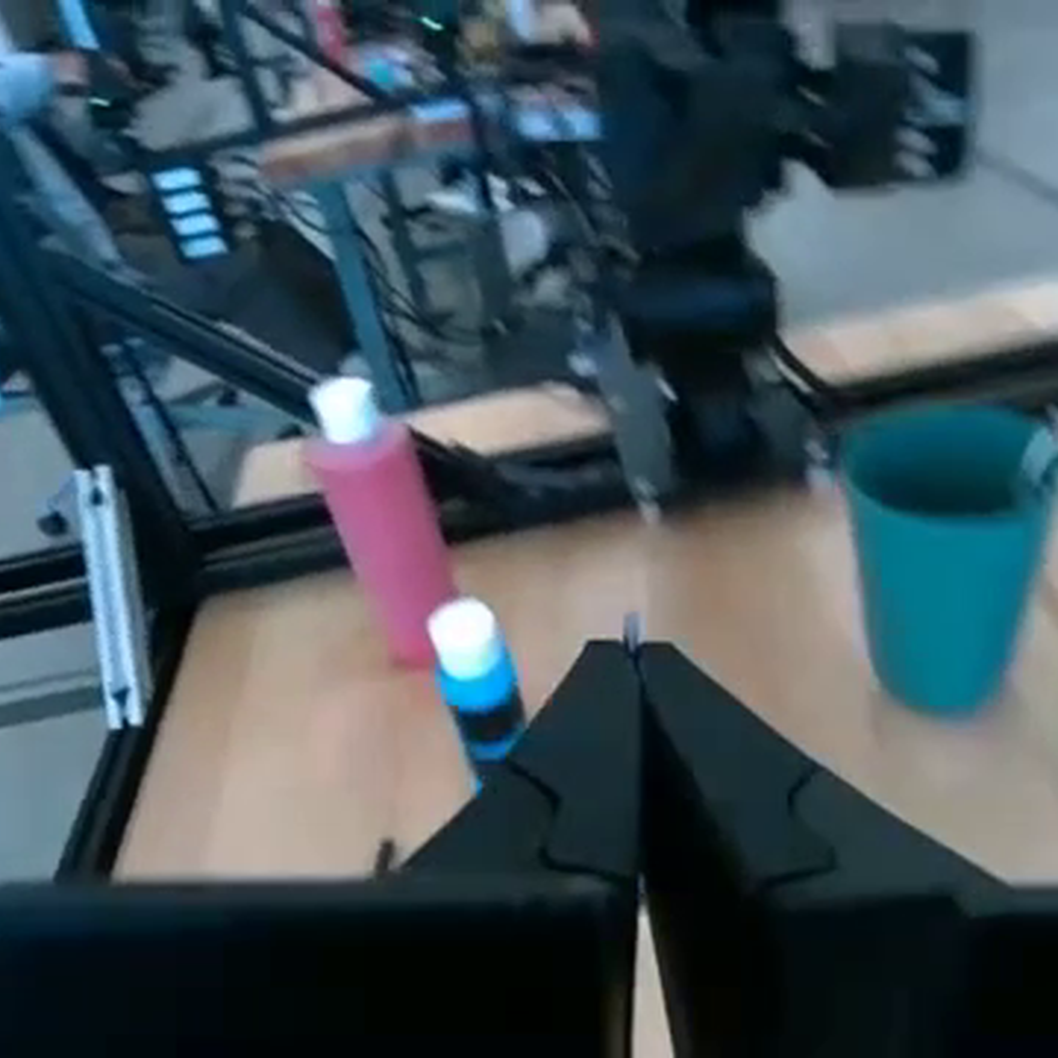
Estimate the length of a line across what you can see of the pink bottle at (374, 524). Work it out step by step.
Real size ~ 4.7 cm
Opposite edges: (342, 538), (429, 502)
Apparent size = sqrt((429 - 342)**2 + (538 - 502)**2) = 94 px
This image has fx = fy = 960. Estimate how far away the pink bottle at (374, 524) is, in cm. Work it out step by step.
Distance = focal length * real size / apparent size = 960 * 4.7 / 94 = 48.0 cm
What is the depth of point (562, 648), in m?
0.520
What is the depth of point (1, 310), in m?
0.500
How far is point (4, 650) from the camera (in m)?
2.014
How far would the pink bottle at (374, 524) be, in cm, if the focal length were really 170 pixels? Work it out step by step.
Distance = focal length * real size / apparent size = 170 * 4.7 / 94 = 8.5 cm
